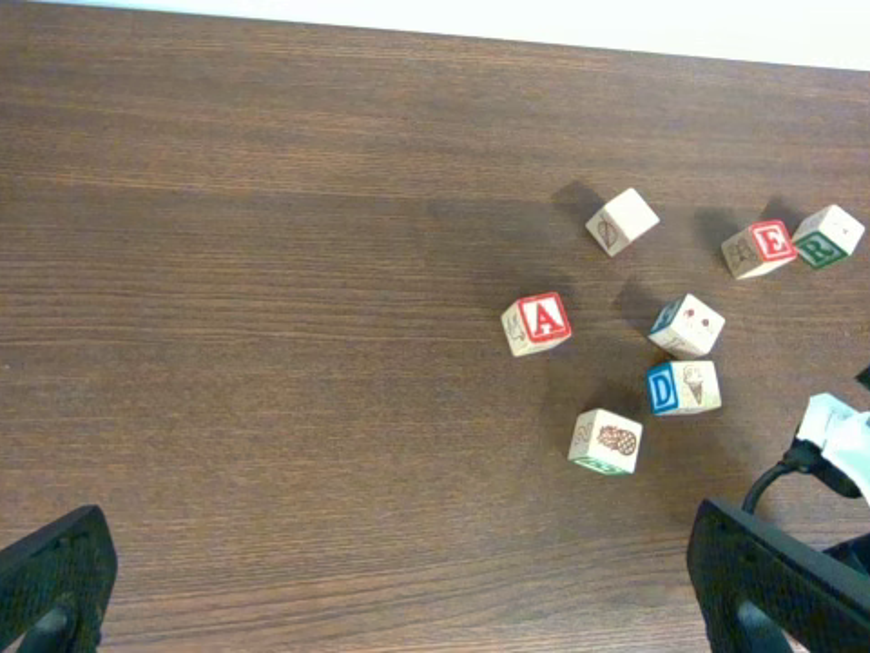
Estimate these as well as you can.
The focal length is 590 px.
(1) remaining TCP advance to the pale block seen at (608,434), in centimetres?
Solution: 22
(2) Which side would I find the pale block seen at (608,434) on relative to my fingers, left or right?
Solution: right
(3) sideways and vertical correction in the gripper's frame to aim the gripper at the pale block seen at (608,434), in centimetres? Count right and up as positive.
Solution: (12, -14)
